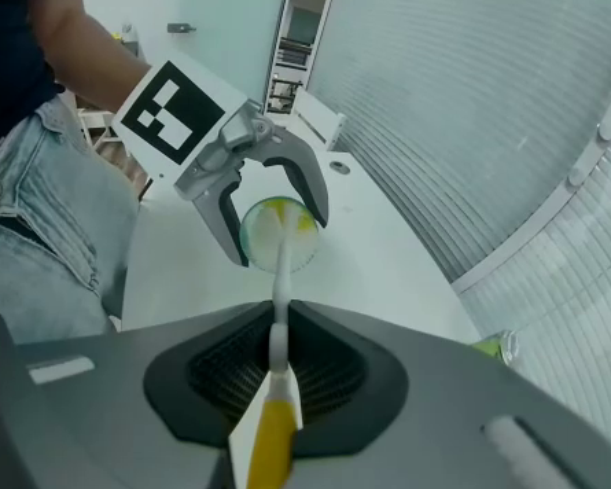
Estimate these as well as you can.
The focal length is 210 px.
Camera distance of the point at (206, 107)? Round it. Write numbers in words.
ten centimetres
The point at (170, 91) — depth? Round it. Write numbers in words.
nine centimetres
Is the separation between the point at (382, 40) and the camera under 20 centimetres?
no
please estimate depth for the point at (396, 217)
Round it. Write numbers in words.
fifty-two centimetres
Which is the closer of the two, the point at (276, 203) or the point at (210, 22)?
the point at (276, 203)
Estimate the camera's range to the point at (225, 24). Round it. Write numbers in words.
one hundred two centimetres
